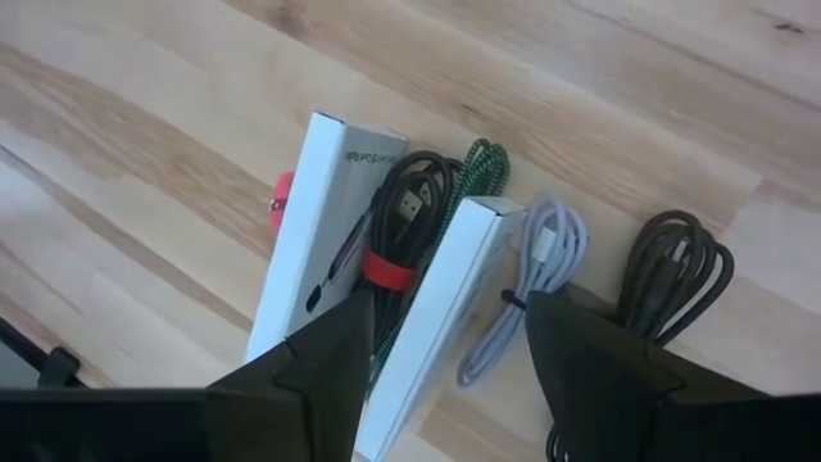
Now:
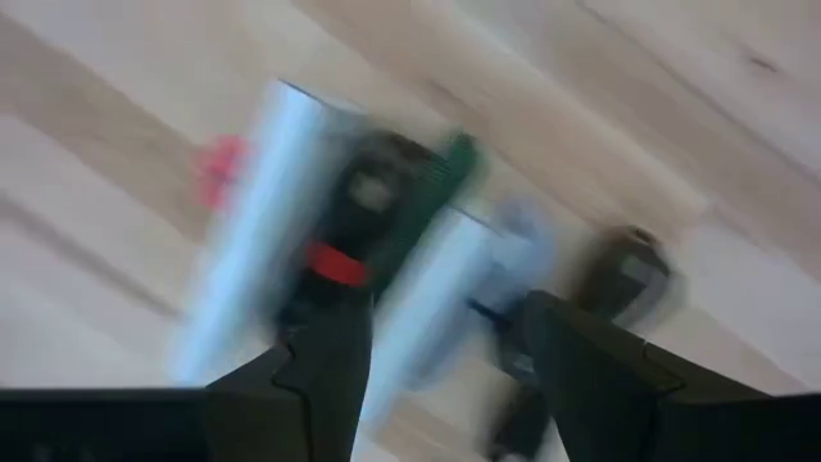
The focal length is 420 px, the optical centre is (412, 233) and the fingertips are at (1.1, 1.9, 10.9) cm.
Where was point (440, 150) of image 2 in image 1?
[469, 161]
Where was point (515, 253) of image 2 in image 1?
[548, 247]
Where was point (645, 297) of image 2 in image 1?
[688, 275]
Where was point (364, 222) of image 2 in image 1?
[408, 232]
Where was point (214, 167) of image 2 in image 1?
[280, 199]
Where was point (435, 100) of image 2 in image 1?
[464, 119]
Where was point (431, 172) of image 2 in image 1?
[464, 181]
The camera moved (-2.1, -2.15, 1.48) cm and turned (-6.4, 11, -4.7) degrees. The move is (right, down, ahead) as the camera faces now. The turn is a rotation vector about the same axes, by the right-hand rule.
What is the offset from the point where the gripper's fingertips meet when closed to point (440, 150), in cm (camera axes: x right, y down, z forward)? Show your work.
In image 1: (469, 161)
Lens distortion: small
With the camera's turn undone = (469, 161) rotated by (6.4, -11, 4.7) degrees = (396, 114)
Parallax in x = 396 - 440 = -44 px
Pixels from centre = 396 - 412 = -16 px
Depth = (focal length * move right - pixels from centre * move ahead) / parallax = (420 * (-2.1) - (-16) * 1.48) / (-44) = (-882 - (-23.68)) / (-44) = -858.32 / (-44) = 19.5 cm
Right of the camera = (x - centre x) * depth / focal length = (440 - 412) * 19.5 / 420 = 1.3 cm
Down from the camera = (y - centre y) * depth / focal length = (150 - 233) * 19.5 / 420 = -3.9 cm
Offset = (right, down, depth) - fingertips = (1.3, -3.9, 19.5) - (1.1, 1.9, 10.9) = (0.2, -5.8, 8.6) cm
Between the fingers? no
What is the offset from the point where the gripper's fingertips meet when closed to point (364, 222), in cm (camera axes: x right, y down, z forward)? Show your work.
In image 1: (408, 232)
Lens distortion: small
With the camera's turn undone = (408, 232) rotated by (6.4, -11, 4.7) degrees = (328, 181)
Parallax in y = 181 - 222 = -41 px
Pixels from centre = 181 - 233 = -52 px
Depth = (focal length * move down - pixels from centre * move ahead) / parallax = (420 * (-2.15) - (-52) * 1.48) / (-41) = (-903 - (-76.96)) / (-41) = -826.04 / (-41) = 20.1 cm
Right of the camera = (x - centre x) * depth / focal length = (364 - 412) * 20.1 / 420 = -2.3 cm
Down from the camera = (y - centre y) * depth / focal length = (222 - 233) * 20.1 / 420 = -0.5 cm
Offset = (right, down, depth) - fingertips = (-2.3, -0.5, 20.1) - (1.1, 1.9, 10.9) = (-3.4, -2.4, 9.2) cm
Between the fingers? no
